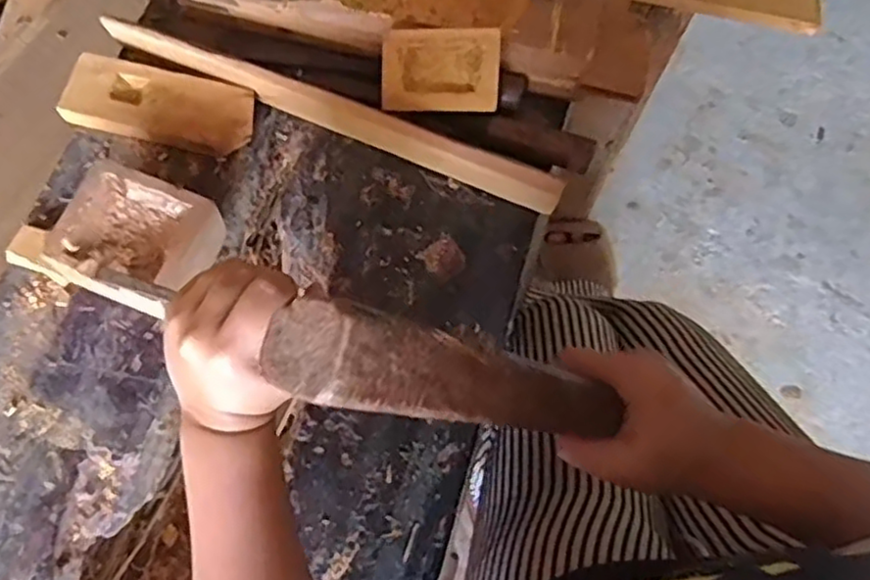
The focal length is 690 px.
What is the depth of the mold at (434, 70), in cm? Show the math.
Endpoints: (381, 70), (500, 70)
True size: about 9.6 cm
Size in the image = 500 - 381 = 119 px
Distance from the camera = focal length * true size / size in the image = 690 * 9.6 / 119 = 55.7 cm
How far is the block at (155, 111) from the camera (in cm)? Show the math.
Endpoints: (64, 86), (253, 127)
True size: about 16.4 cm
Size in the image = sqrt((253 - 64)^2 + (127 - 86)^2) = 193 px
Distance from the camera = focal length * true size / size in the image = 690 * 16.4 / 193 = 58.6 cm
